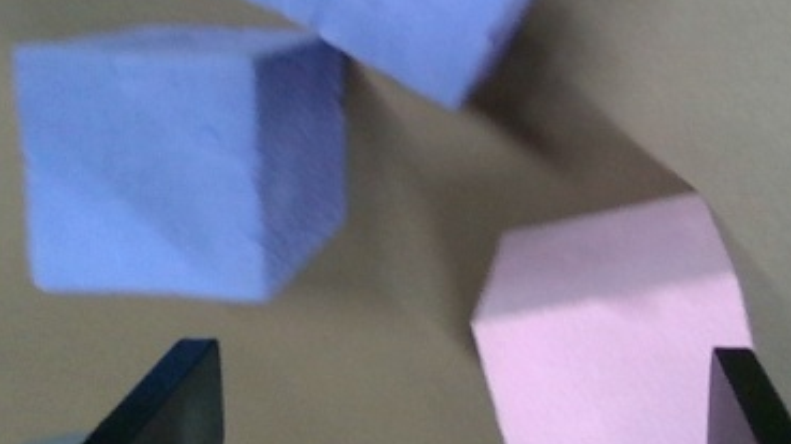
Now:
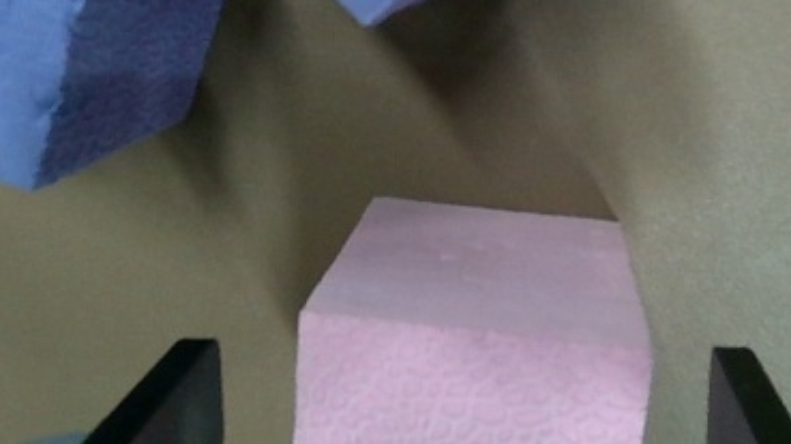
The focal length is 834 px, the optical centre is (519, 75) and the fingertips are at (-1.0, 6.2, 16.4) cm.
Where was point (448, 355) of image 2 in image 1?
[590, 326]
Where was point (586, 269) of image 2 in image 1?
[679, 234]
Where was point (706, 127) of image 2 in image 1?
[745, 98]
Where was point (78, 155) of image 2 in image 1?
[285, 266]
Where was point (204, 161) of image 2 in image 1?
[370, 246]
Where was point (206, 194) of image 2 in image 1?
[379, 269]
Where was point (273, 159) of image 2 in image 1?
[418, 229]
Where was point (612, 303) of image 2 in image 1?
[705, 254]
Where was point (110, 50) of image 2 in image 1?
[283, 185]
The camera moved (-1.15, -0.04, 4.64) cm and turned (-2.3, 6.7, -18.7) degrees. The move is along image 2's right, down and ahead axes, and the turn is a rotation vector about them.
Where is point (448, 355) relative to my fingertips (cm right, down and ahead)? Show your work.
Match in image 1: (590, 326)
Lens distortion: small
Corrected for the turn = (590, 326) rotated by (2.3, -6.7, 18.7) degrees = (416, 285)
Disparity in y = 285 − 355 = -70 px
Pixels from centre = 285 − 75 = 210 px
Depth = (focal length × move down − pixels from centre × move ahead) ÷ disparity = (834 × (-0.04) − 210 × 4.64) ÷ (-70) = (-33.36 − 974.4) ÷ (-70) = -1007.76 ÷ (-70) = 14.4 cm
Right of the camera = (x − centre x) × depth ÷ focal length = (448 − 519) × 14.4 ÷ 834 = -1.2 cm
Down from the camera = (y − centre y) × depth ÷ focal length = (355 − 75) × 14.4 ÷ 834 = 4.8 cm
From the fingertips = (right, down, depth) − fingertips = (-1.2, 4.8, 14.4) − (-1.0, 6.2, 16.4) = (-0.2, -1.4, -2.0) cm
Between the fingers? maybe
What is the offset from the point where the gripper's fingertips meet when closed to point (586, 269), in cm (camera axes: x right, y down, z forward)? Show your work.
Match in image 1: (679, 234)
Lens distortion: small
Corrected for the turn = (679, 234) rotated by (2.3, -6.7, 18.7) degrees = (528, 225)
Disparity in x = 528 − 586 = -58 px
Pixels from centre = 528 − 519 = 9 px
Depth = (focal length × move right − pixels from centre × move ahead) ÷ disparity = (834 × (-1.15) − 9 × 4.64) ÷ (-58) = (-959.1 − 41.76) ÷ (-58) = -1000.86 ÷ (-58) = 17.3 cm
Right of the camera = (x − centre x) × depth ÷ focal length = (586 − 519) × 17.3 ÷ 834 = 1.4 cm
Down from the camera = (y − centre y) × depth ÷ focal length = (269 − 75) × 17.3 ÷ 834 = 4.0 cm
From the fingertips = (right, down, depth) − fingertips = (1.4, 4.0, 17.3) − (-1.0, 6.2, 16.4) = (2.4, -2.2, 0.9) cm
Between the fingers? no
